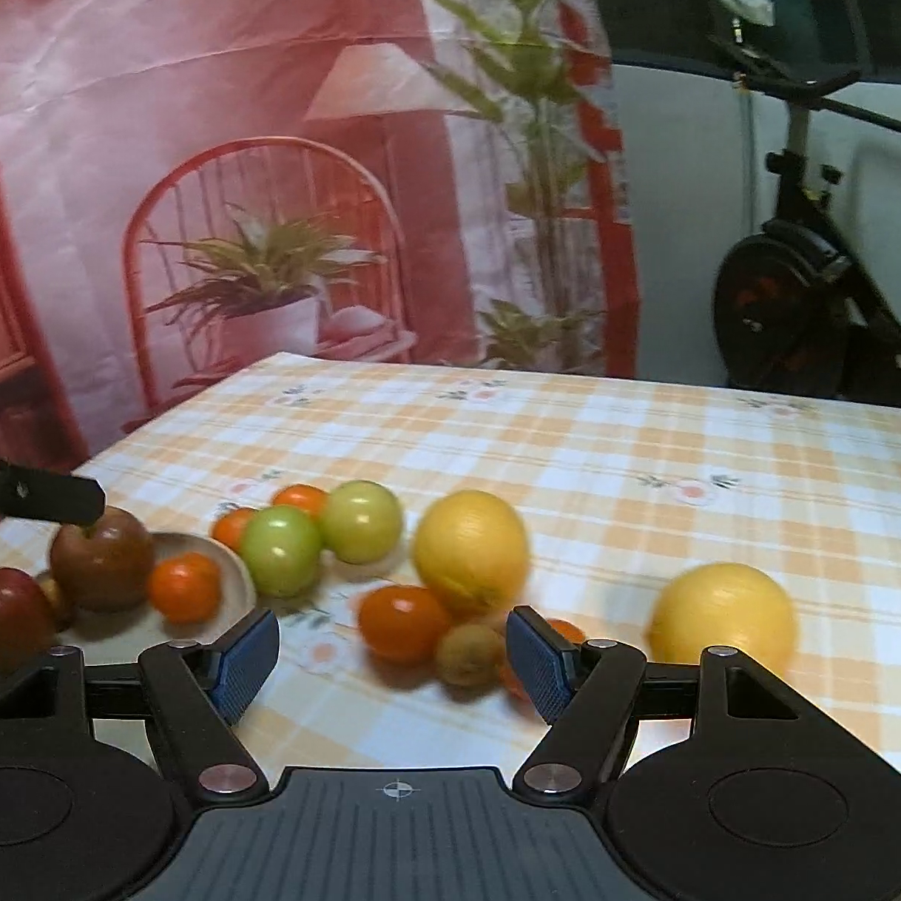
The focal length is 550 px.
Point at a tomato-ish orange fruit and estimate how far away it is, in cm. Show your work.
Location: (406, 623)
Edges: (360, 599), (437, 644)
Size in the image = sqrt((437 - 360)**2 + (644 - 599)**2) = 89 px
True size ~ 3.9 cm
Depth = focal length * true size / size in the image = 550 * 3.9 / 89 = 24.1 cm
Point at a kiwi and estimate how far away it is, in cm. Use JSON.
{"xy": [469, 655], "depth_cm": 21.3}
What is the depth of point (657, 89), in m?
1.055
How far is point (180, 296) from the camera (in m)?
0.689
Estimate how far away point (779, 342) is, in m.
1.060
